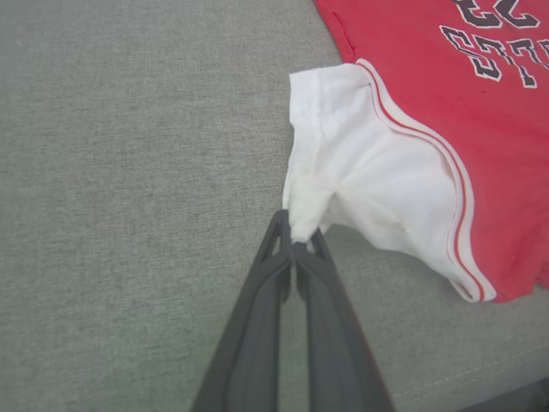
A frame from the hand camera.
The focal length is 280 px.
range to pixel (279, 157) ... 6.4 inches
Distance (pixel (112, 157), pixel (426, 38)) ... 9.6 inches
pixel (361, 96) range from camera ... 6.4 inches
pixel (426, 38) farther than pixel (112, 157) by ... 2.0 inches
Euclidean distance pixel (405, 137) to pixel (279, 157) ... 3.0 inches
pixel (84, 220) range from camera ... 5.8 inches
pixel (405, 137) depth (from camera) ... 6.3 inches
